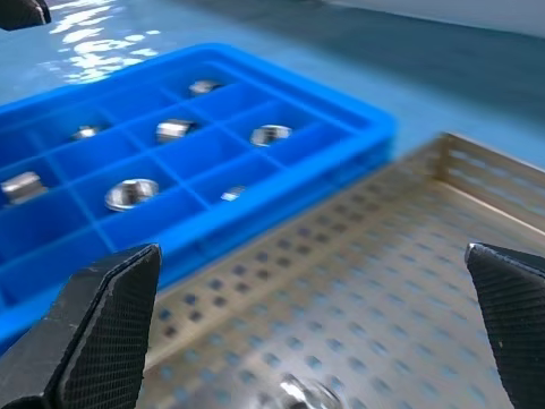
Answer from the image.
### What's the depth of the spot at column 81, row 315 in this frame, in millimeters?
67

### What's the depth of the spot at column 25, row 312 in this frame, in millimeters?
171

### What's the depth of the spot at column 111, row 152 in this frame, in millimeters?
331

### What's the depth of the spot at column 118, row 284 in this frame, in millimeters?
77

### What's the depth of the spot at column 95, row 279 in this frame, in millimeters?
76

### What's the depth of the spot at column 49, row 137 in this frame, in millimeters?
354

